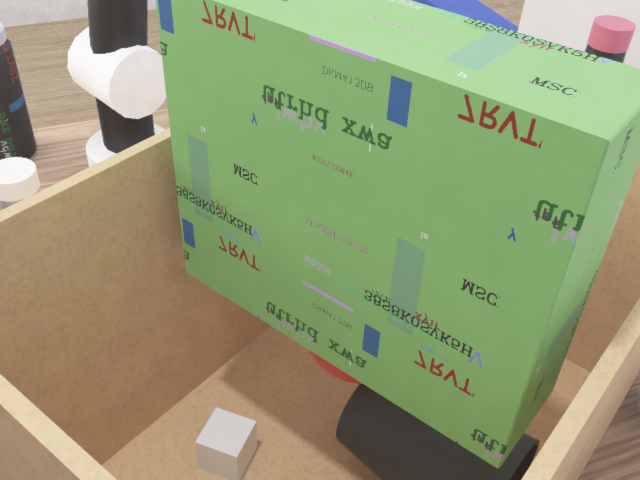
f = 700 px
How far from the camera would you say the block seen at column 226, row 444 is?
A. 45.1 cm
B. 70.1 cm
A
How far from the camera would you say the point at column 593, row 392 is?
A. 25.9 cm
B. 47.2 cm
A
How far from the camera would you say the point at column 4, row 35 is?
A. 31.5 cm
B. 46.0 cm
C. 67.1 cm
C
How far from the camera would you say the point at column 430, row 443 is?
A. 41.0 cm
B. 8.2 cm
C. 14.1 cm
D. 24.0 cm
A
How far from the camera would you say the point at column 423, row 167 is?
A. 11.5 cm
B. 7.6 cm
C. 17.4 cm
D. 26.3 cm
D
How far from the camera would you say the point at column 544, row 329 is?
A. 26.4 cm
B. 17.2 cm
A
